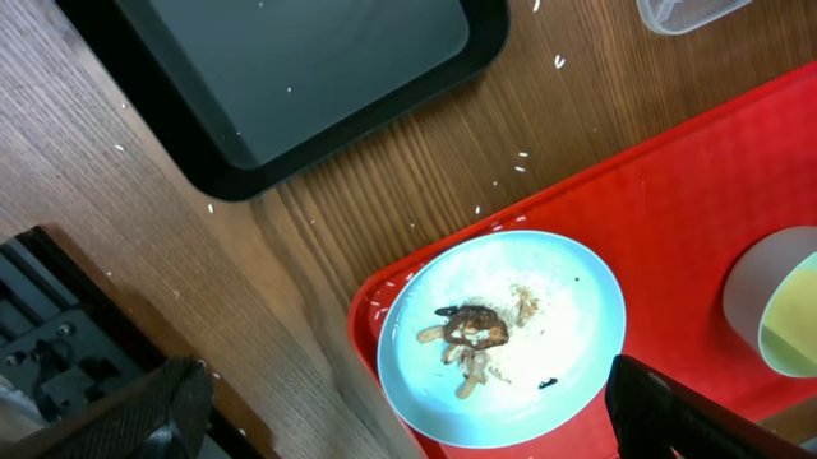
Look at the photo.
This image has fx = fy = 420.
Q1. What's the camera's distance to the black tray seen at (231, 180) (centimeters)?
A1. 24.3 cm

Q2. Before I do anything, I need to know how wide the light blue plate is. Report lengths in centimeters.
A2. 18.4 cm

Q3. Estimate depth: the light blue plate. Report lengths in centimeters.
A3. 33.5 cm

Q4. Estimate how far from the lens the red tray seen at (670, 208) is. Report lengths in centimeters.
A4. 30.3 cm

